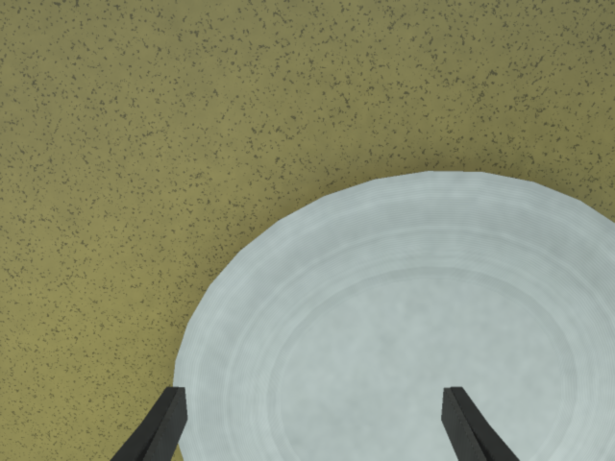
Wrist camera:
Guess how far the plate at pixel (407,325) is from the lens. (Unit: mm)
226 millimeters.
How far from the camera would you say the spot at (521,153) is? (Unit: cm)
20.1 centimeters.
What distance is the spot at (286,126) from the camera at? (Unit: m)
0.199 meters.
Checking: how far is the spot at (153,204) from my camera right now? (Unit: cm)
21.1 centimeters.
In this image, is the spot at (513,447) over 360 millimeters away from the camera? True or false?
False.
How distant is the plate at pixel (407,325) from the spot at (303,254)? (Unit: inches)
2.7 inches.
